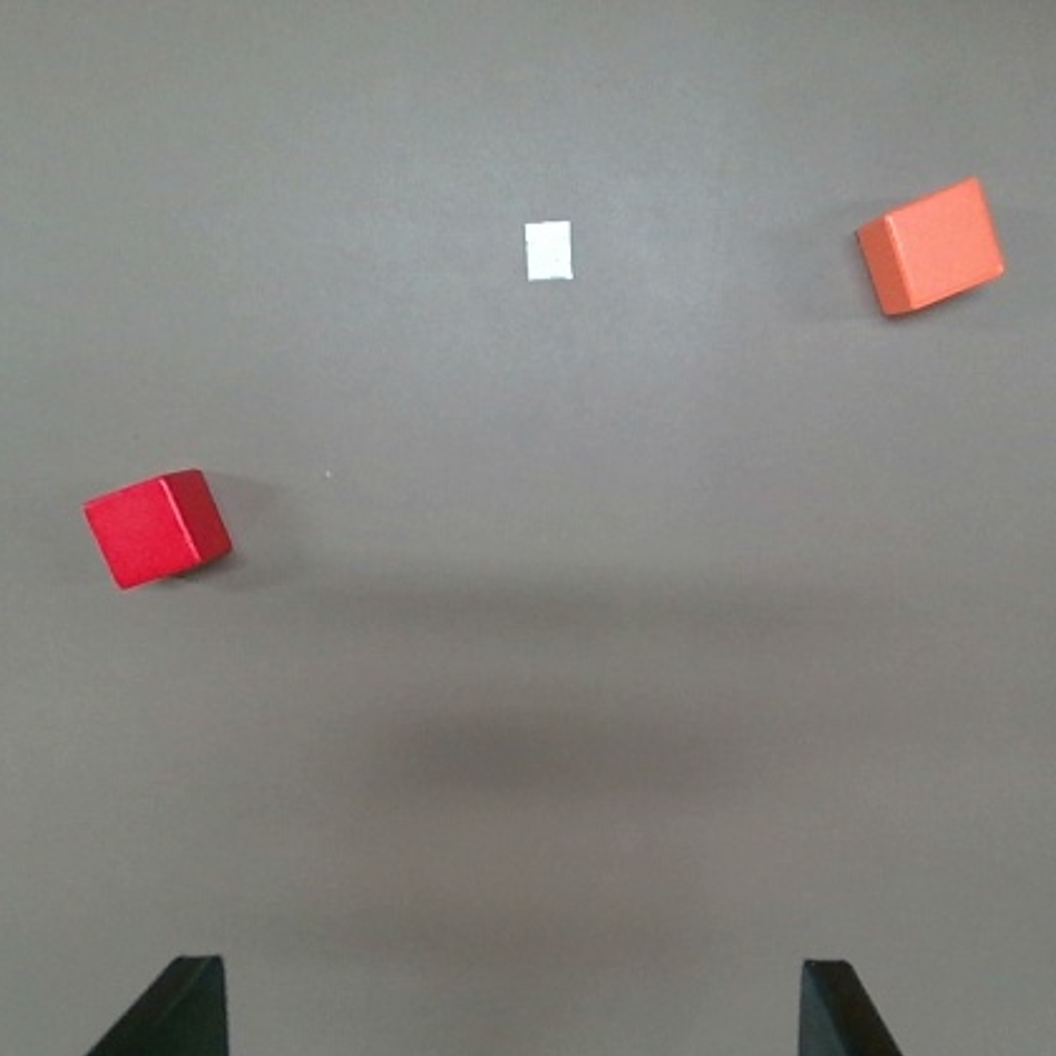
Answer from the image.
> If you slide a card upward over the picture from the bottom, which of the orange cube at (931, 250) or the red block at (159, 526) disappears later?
the orange cube
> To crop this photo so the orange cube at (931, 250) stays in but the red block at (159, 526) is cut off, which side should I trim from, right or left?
left
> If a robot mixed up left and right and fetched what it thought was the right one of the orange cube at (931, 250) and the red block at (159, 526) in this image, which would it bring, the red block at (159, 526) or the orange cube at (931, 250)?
the red block
